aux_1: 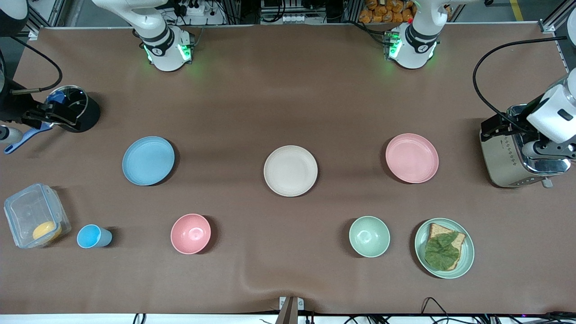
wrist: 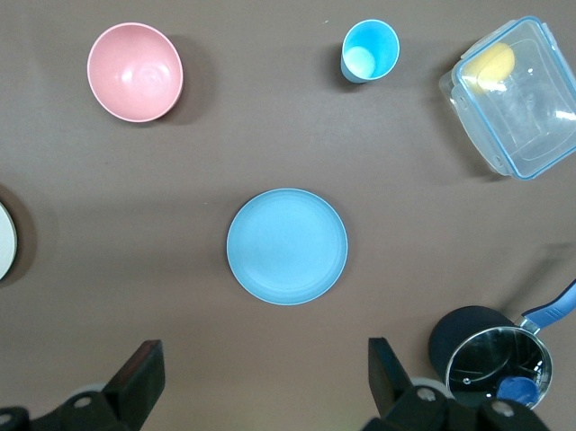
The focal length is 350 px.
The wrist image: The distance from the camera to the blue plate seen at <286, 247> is 59.7 cm.
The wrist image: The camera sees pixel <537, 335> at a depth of 63.1 cm.
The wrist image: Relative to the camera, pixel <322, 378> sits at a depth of 64.7 cm.
